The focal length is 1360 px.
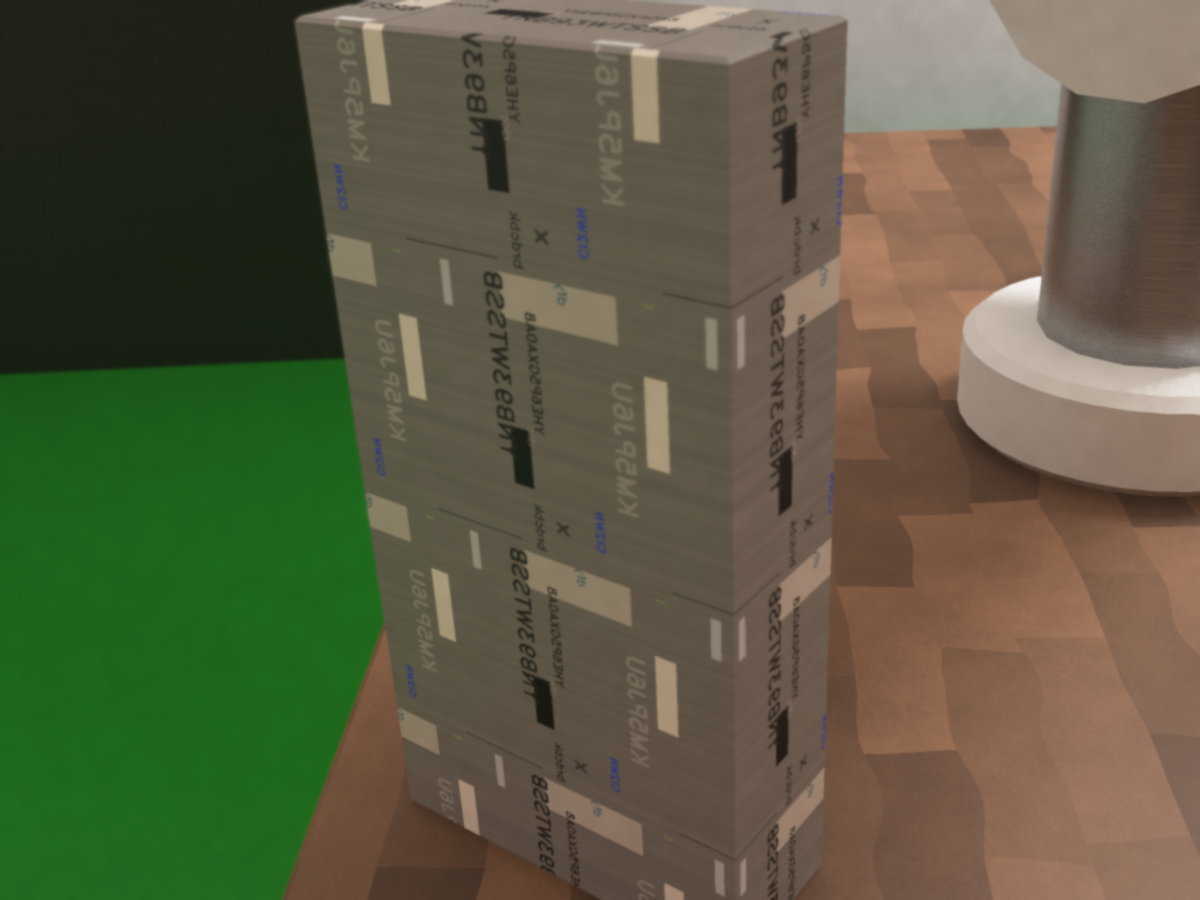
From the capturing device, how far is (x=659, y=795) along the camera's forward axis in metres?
0.267

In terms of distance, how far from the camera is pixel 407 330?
25.7 cm

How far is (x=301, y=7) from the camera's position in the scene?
2649 mm

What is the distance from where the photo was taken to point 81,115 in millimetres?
2746

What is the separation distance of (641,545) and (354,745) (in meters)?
0.137

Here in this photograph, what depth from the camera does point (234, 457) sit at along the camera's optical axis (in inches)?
102.12

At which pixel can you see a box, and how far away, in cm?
(596, 416), 23.5 cm

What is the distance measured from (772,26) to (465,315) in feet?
0.243

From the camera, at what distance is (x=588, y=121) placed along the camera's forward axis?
0.692 feet

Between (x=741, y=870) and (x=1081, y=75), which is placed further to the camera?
(x=1081, y=75)

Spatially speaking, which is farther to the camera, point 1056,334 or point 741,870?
point 1056,334

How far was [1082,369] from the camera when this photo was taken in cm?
43.7

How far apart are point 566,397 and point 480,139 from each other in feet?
0.151

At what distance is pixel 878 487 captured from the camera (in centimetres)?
44.7

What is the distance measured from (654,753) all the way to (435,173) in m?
0.116

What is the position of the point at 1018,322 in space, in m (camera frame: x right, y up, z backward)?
(0.145, 0.044, -0.474)

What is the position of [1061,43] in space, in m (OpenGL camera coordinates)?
(0.134, 0.118, -0.398)

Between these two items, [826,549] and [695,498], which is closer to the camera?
[695,498]
